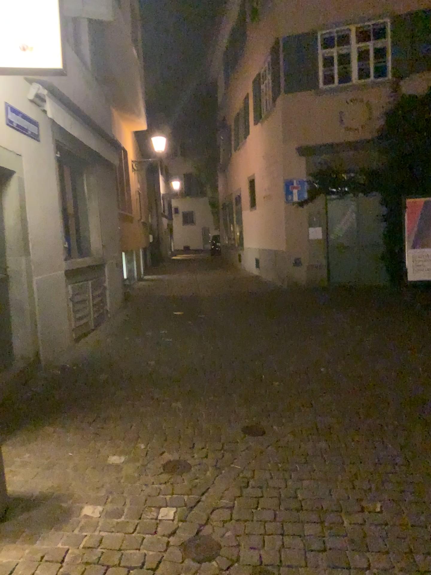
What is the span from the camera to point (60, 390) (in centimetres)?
442

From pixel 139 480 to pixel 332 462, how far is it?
48.9 inches

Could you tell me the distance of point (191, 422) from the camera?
377cm

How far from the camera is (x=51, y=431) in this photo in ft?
11.6

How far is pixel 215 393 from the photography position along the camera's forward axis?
14.5 ft

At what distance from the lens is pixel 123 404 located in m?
4.11

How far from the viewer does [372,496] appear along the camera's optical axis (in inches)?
107

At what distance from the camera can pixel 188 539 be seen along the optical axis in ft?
7.72

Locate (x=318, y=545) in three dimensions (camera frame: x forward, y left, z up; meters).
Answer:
(2.30, -0.50, -1.27)

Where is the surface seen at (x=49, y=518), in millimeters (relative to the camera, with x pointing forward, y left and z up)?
(2498, 865, -1244)

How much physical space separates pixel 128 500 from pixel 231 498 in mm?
580

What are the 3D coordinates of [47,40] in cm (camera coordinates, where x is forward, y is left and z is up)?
(356, 125, 179)

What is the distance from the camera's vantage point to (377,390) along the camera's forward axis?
446 cm

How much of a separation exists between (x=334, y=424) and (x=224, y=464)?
1.08 meters

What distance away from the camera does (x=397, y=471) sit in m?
2.99
